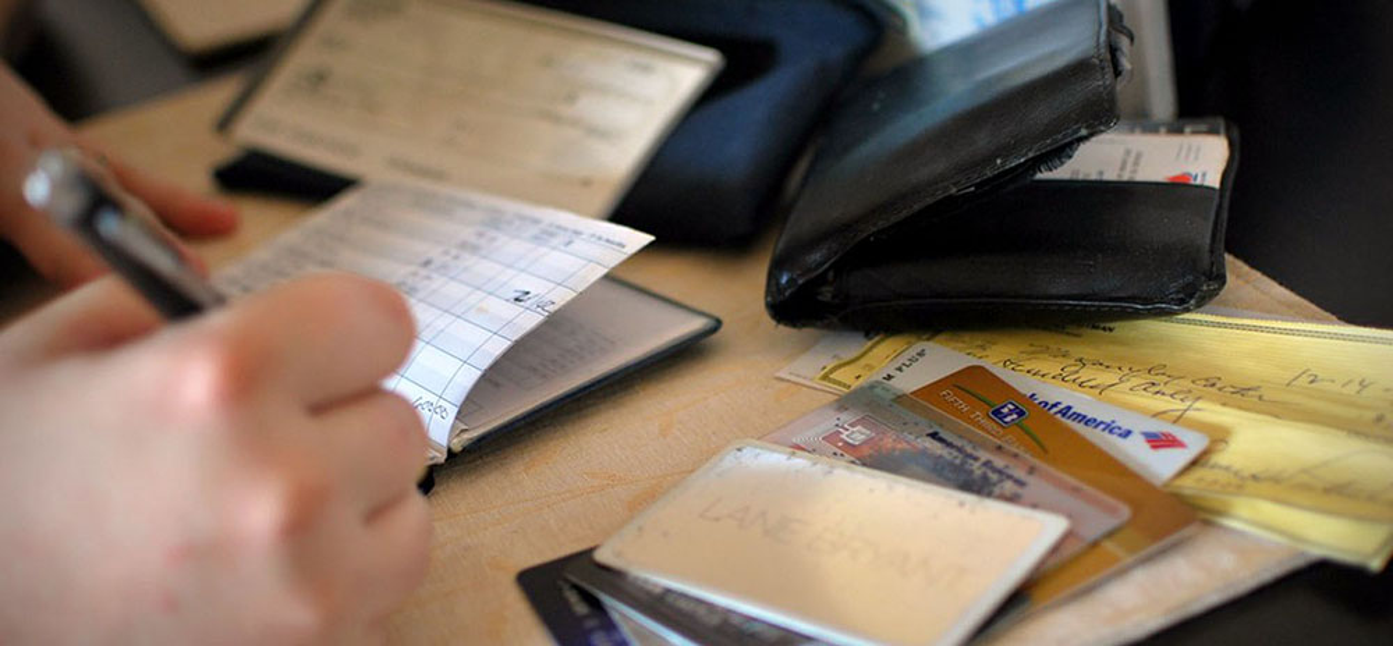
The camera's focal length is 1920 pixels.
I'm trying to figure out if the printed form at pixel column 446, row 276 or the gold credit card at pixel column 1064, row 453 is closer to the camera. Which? the gold credit card
